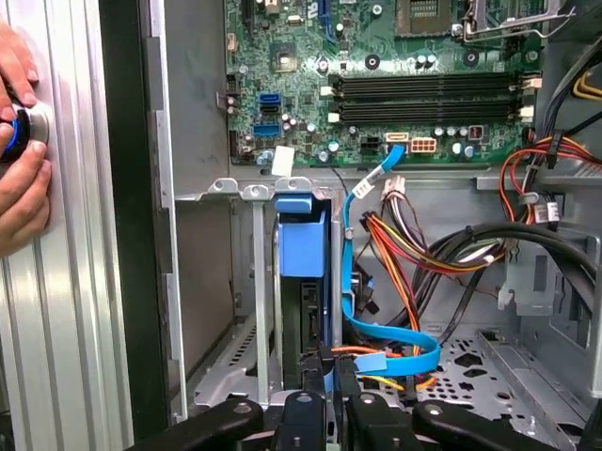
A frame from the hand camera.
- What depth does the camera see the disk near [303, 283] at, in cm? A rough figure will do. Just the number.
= 19
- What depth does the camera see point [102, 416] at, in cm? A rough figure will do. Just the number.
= 40
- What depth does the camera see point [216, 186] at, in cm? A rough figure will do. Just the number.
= 18
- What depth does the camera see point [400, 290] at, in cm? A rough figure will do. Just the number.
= 26
